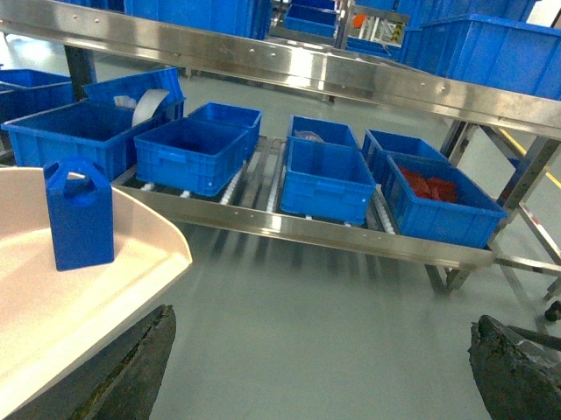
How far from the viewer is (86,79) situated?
70.19 inches

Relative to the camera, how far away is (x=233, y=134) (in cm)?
159.9

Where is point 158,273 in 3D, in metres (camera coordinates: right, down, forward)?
(-0.108, 0.048, 0.297)

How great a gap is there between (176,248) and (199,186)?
0.999 m

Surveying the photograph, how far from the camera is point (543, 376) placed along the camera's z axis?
2.92 inches

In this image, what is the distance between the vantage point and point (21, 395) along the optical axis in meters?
0.204

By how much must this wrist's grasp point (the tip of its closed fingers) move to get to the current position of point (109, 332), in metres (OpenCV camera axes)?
(-0.129, 0.056, 0.137)

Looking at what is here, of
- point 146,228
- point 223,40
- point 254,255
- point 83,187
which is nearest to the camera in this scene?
point 83,187

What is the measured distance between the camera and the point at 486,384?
8.7 centimetres

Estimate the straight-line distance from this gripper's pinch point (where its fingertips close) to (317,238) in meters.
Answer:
1.196

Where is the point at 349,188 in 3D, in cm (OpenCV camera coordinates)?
(22.6, -10.0, 124.6)

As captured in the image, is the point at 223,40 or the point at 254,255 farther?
the point at 254,255

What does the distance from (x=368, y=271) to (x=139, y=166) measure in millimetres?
1086

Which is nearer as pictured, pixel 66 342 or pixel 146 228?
pixel 66 342

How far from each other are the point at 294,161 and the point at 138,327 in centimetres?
157.3

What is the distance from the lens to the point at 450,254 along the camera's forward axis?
4.271 ft

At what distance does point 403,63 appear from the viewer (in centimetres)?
143.7

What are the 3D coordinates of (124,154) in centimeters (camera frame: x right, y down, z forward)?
(-59.7, -23.2, 130.2)

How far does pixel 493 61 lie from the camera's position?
952 mm

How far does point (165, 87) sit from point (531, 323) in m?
2.019

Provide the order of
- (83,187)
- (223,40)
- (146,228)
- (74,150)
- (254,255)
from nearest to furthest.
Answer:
(83,187) → (146,228) → (223,40) → (74,150) → (254,255)

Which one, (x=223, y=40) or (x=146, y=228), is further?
(x=223, y=40)

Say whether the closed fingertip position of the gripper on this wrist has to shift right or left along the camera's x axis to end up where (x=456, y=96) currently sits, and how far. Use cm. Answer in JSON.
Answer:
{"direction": "right", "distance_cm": 47.8}

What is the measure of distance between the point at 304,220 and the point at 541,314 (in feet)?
4.010

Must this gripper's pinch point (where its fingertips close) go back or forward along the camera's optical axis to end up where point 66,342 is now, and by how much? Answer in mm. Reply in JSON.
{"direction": "forward", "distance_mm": 127}

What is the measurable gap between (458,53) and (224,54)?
0.635 meters

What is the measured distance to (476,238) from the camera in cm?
131.1
